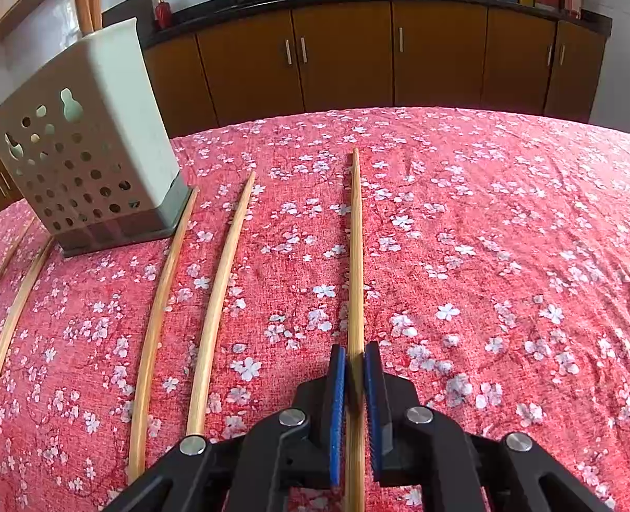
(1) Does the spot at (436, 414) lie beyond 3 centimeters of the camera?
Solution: Yes
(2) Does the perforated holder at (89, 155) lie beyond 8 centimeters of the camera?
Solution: Yes
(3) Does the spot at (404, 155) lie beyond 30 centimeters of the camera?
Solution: No
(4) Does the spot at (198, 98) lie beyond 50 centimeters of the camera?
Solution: Yes
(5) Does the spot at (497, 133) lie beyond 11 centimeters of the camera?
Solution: Yes
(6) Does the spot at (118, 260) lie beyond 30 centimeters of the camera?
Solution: No
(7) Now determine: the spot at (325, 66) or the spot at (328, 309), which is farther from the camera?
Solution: The spot at (325, 66) sits farther back.
